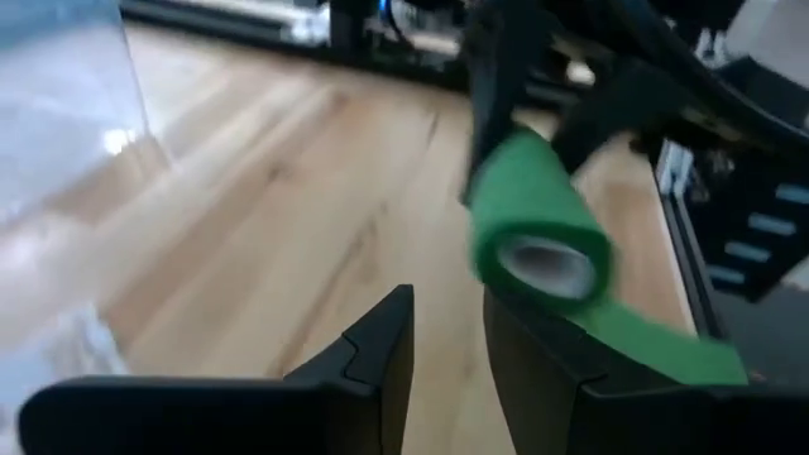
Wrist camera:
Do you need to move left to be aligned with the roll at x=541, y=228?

No

